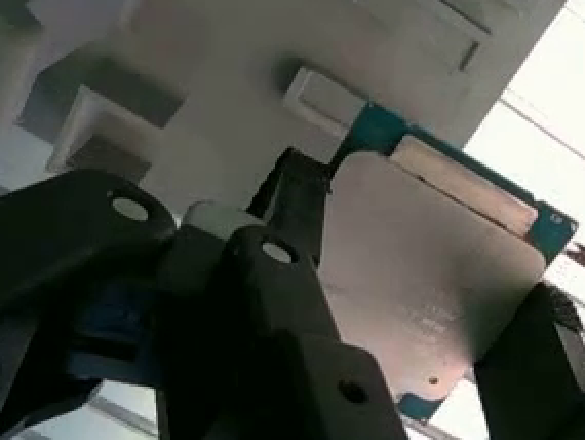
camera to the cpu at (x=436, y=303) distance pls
15.1 centimetres
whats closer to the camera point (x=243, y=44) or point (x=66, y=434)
point (x=243, y=44)
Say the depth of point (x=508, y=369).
14.6 centimetres
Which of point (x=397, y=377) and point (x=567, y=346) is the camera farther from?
point (x=397, y=377)
